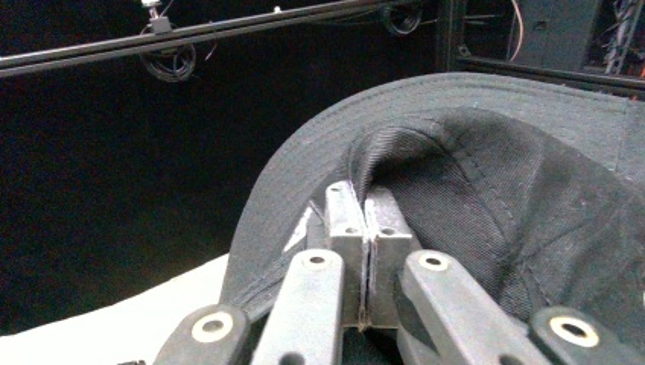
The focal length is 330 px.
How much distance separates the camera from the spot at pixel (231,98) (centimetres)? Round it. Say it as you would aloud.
One hundred nine centimetres.

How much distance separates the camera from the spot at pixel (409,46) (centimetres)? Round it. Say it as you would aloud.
One hundred thirty-four centimetres.

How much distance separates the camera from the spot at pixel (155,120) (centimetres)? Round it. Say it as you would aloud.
One hundred one centimetres.

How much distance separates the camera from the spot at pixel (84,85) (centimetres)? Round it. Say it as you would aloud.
Eighty-nine centimetres.

